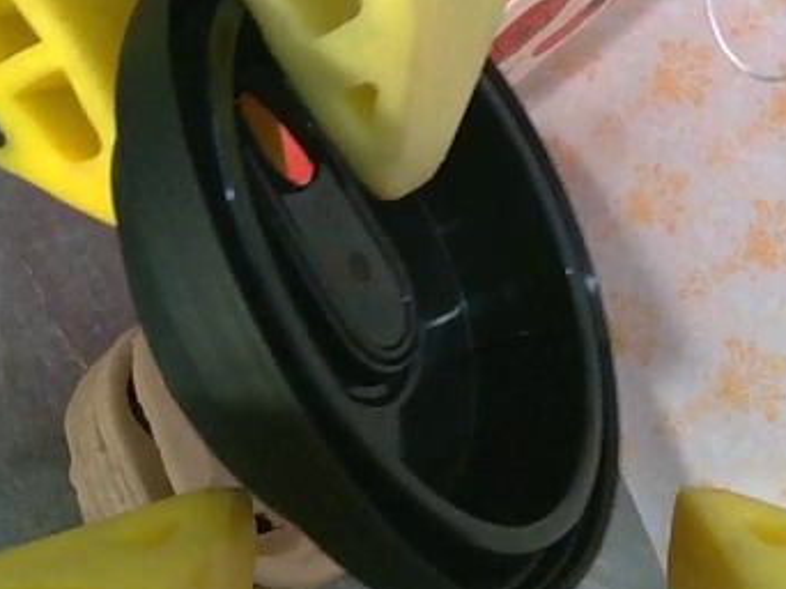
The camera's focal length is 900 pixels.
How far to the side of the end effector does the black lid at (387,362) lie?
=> 0.011 meters left
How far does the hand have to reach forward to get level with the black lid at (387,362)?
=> 0.031 meters
